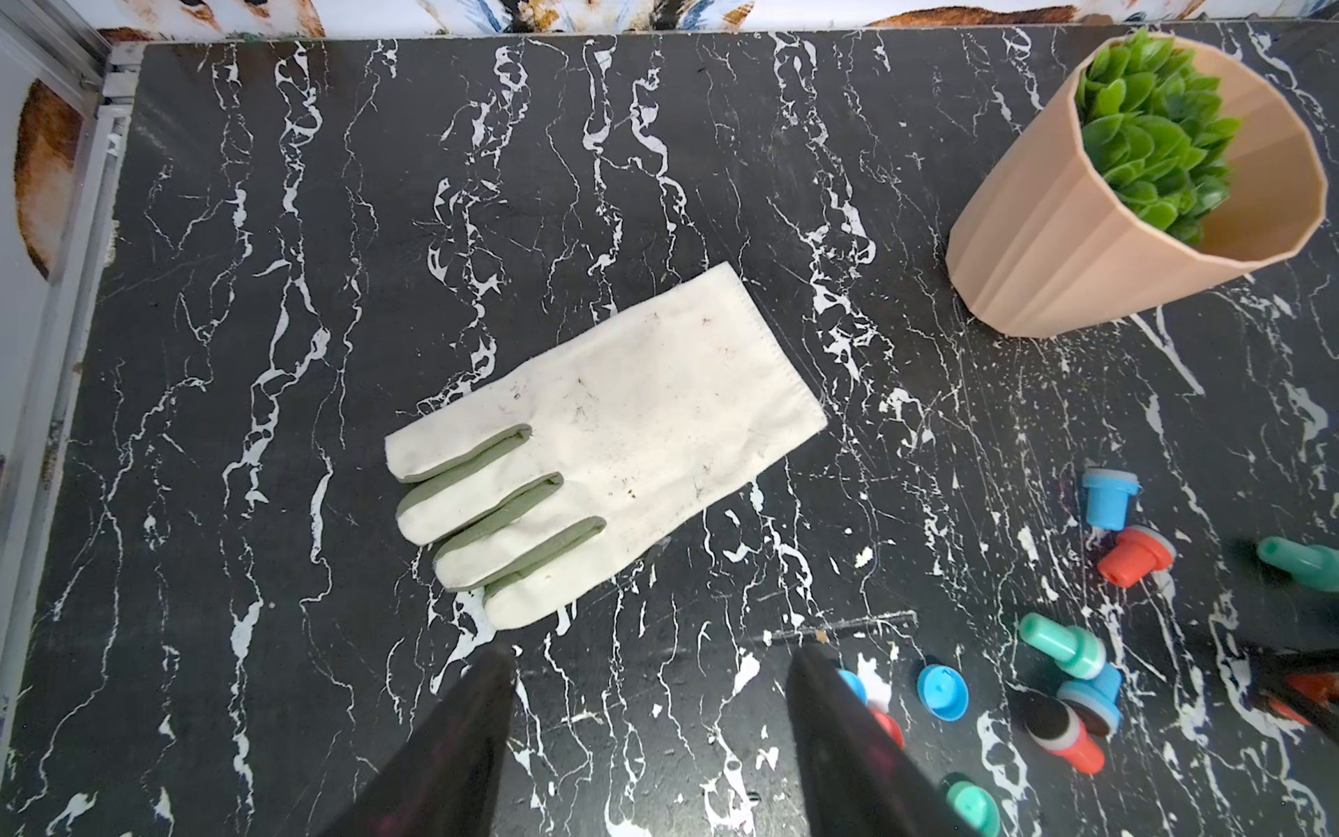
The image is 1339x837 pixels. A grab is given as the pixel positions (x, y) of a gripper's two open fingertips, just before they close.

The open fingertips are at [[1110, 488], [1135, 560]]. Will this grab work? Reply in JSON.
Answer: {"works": false, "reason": "too_narrow"}

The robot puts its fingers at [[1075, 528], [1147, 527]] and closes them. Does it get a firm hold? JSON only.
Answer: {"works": true}

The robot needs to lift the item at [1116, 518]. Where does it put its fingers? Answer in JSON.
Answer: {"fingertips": [[1091, 462], [1124, 595]]}

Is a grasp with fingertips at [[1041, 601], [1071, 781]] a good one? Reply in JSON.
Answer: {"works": true}

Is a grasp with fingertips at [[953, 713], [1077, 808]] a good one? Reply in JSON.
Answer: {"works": false, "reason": "misses"}

